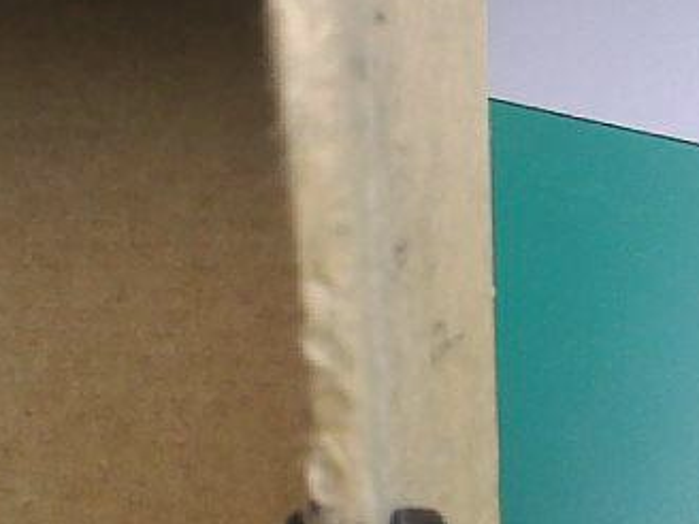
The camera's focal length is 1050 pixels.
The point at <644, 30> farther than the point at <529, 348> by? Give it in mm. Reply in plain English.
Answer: The depth offset of the point at <644, 30> relative to the point at <529, 348> is 1294 mm.
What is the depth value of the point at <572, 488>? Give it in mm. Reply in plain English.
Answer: Along the camera's viewing axis, the point at <572, 488> is 506 mm out.
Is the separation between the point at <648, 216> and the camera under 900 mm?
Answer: Yes.
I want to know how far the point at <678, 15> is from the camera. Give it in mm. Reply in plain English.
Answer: The point at <678, 15> is at a depth of 1852 mm.
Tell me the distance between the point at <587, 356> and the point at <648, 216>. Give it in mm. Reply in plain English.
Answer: In the real scene, the point at <587, 356> and the point at <648, 216> are separated by 99 mm, point to point.
